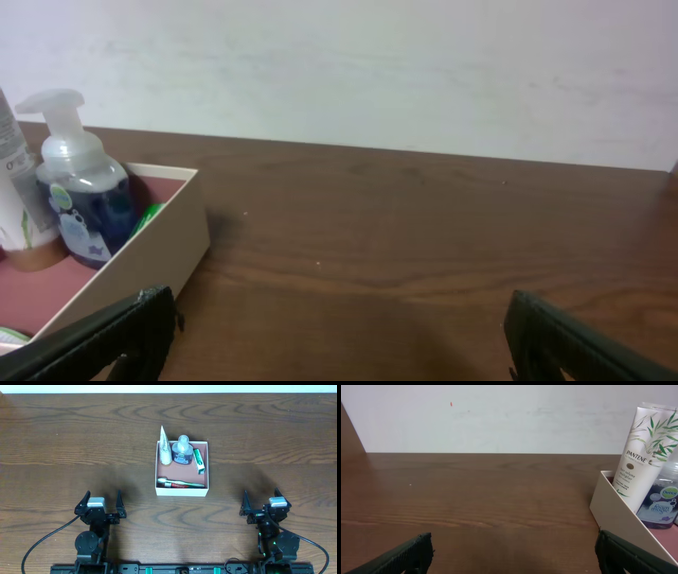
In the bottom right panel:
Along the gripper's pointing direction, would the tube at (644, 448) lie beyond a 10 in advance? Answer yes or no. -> no
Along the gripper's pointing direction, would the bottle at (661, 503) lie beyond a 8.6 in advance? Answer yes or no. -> no
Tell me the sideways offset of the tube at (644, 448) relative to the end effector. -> 185 mm to the right
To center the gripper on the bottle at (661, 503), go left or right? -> right
